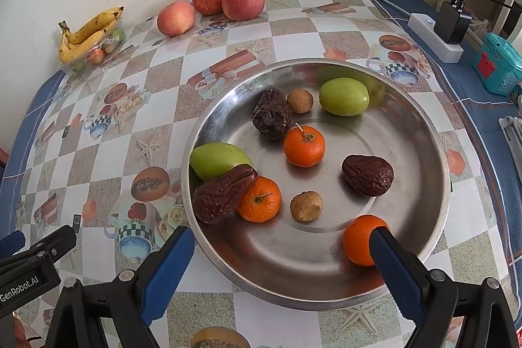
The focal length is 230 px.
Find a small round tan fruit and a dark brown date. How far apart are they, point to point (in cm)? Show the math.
Small round tan fruit: at (306, 206), depth ≈ 17.0 cm
Dark brown date: at (369, 174), depth ≈ 16.7 cm
Offset in the image plane ≈ 5.5 cm
Depth offset = 17.0 − 16.7 = 0.3 cm
Total distance = √(offset in the image plane² + depth offset²) = √(5.5² + 0.3²) = 5.5 cm
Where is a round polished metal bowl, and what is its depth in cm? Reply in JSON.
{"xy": [290, 263], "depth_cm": 16.8}
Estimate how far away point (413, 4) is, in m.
0.35
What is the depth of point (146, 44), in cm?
33.8
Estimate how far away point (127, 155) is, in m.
0.23
